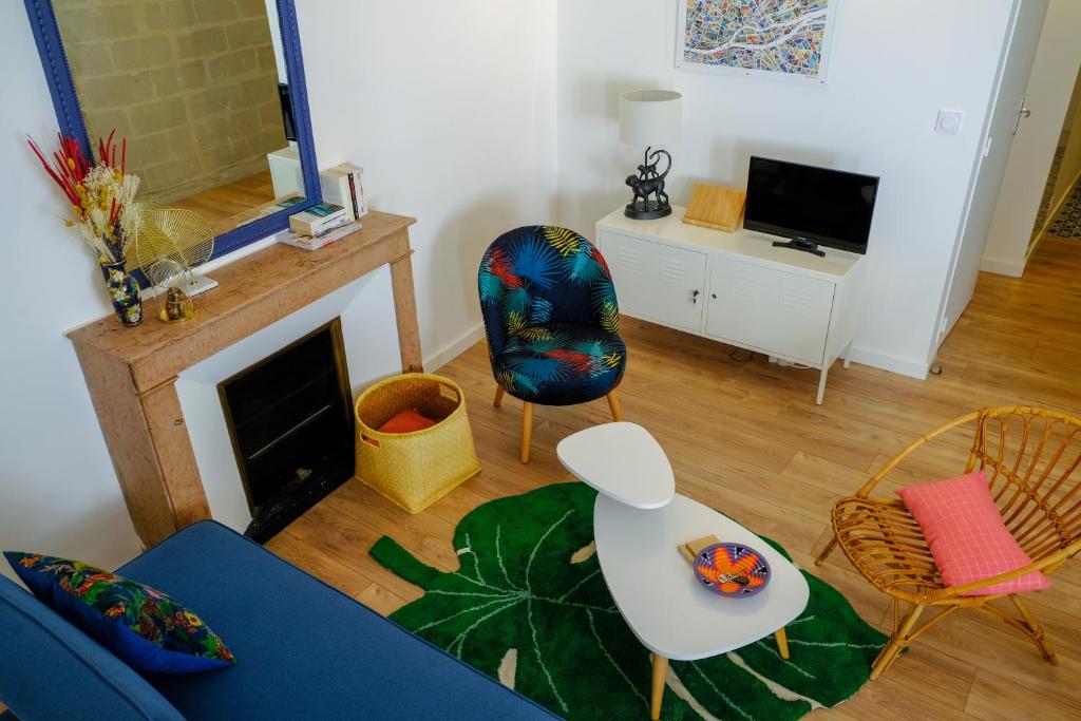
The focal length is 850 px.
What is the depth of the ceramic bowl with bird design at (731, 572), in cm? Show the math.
Edge pixels: (693, 568), (770, 568)
True size ≈ 21.7 cm
Size in the image = 770 - 693 = 77 px
Distance = focal length · true size / size in the image = 850 · 21.7 / 77 = 239.5 cm
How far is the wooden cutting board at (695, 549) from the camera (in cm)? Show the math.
Edge pixels: (684, 559), (715, 535)
True size ≈ 11.1 cm
Size in the image = √((715 - 684)² + (559 - 535)²) = 39 px
Distance = focal length · true size / size in the image = 850 · 11.1 / 39 = 241.9 cm
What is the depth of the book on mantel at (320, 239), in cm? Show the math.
Edge pixels: (276, 239), (361, 227)
True size ≈ 30.2 cm
Size in the image = √((361 - 276)² + (239 - 227)²) = 86 px
Distance = focal length · true size / size in the image = 850 · 30.2 / 86 = 298.5 cm
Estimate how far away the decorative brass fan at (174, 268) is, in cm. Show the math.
Edge pixels: (174, 208), (174, 322)
True size ≈ 34.8 cm
Size in the image = 322 - 208 = 114 px
Distance = focal length · true size / size in the image = 850 · 34.8 / 114 = 259.5 cm
